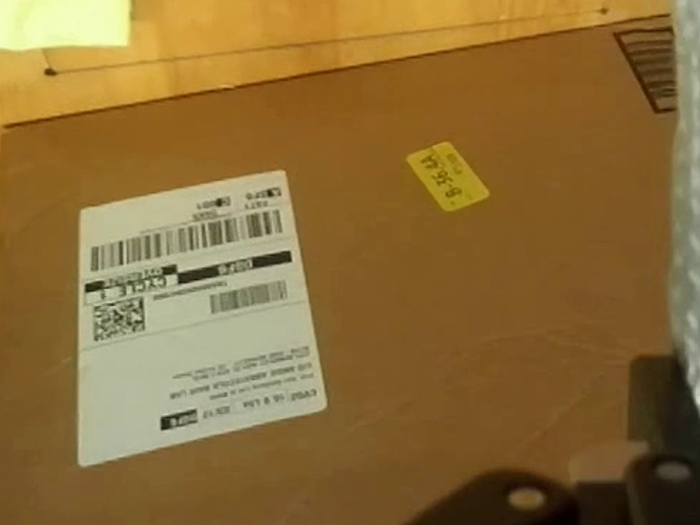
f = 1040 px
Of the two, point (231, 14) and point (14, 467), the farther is point (231, 14).
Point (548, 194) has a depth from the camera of 511 millimeters.
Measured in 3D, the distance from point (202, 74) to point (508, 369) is 259 millimeters.
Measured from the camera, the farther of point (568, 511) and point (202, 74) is point (202, 74).
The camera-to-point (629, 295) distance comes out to 463 millimeters.
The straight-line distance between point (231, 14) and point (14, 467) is 257 millimeters.
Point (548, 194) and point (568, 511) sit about 404 millimeters from each other.
